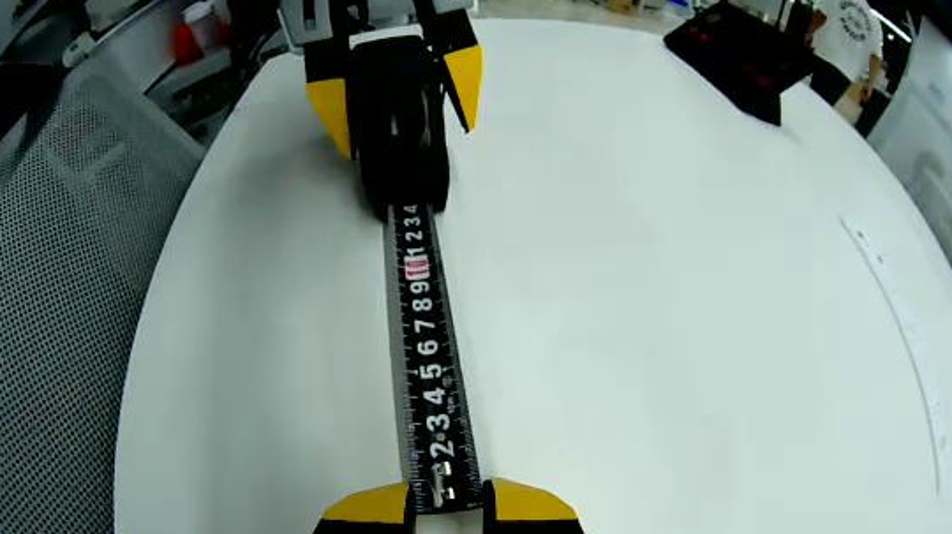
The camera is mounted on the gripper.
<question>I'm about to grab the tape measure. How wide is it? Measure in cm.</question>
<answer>2.5cm</answer>
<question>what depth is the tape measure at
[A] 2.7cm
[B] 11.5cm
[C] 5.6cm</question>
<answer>[B]</answer>
